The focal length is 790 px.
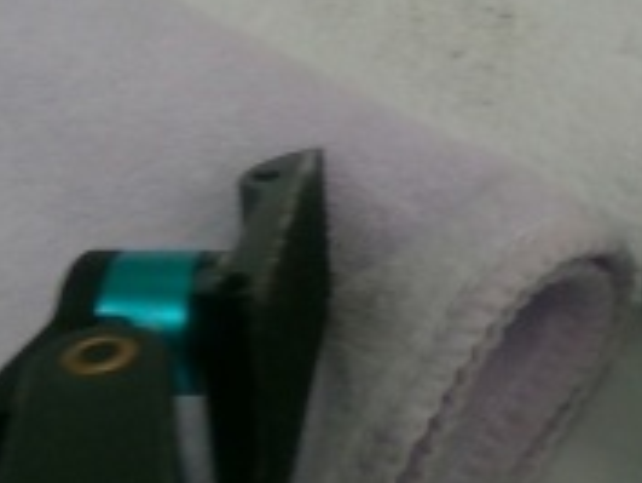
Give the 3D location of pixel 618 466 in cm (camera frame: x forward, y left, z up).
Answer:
(9.7, -3.7, -2.8)

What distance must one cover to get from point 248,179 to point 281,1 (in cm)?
5.6

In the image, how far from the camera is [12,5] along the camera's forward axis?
137 millimetres

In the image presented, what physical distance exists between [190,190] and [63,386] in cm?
4.2

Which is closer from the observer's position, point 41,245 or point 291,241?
point 291,241

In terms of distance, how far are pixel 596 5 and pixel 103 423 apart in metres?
0.10

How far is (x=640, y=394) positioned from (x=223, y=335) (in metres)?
0.05

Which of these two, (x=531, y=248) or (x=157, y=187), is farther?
(x=157, y=187)

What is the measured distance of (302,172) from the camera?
0.09 meters

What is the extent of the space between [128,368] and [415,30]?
82 millimetres

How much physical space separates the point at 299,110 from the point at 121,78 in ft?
0.10

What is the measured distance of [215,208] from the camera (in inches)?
4.08

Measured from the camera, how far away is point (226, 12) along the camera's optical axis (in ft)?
0.46

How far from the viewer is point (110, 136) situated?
0.376 feet

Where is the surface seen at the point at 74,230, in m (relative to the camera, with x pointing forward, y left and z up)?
(0.109, 0.032, 0.002)

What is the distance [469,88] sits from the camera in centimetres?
12.3

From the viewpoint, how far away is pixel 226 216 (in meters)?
0.10

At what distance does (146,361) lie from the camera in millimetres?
70

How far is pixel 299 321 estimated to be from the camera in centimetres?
8.4

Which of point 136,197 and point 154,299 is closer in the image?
point 154,299

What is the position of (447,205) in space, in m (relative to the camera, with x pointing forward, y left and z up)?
(0.094, -0.015, 0.004)
